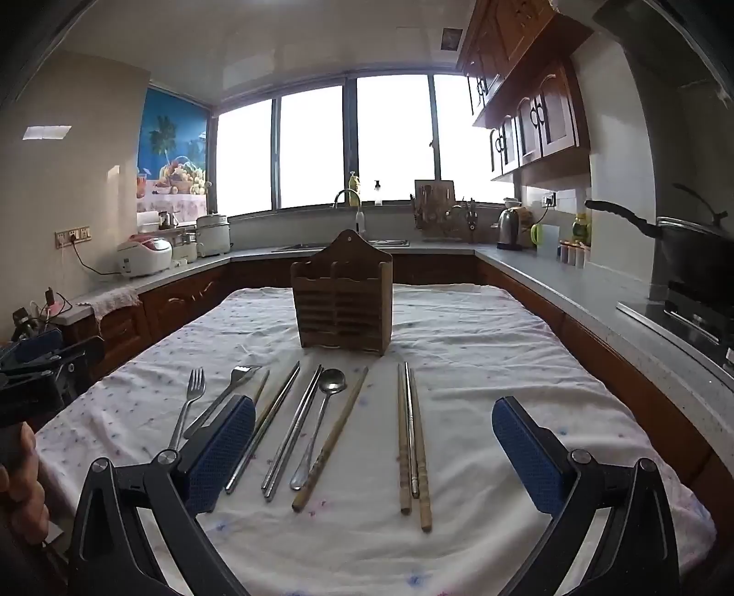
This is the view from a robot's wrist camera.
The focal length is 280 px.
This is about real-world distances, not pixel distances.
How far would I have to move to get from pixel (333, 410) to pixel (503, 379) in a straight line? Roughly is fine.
218 mm
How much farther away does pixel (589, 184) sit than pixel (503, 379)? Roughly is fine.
613 mm
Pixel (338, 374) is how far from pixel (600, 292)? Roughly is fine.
649 mm
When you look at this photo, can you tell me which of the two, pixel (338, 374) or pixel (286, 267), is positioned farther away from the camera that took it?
pixel (286, 267)
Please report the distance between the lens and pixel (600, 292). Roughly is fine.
532 mm
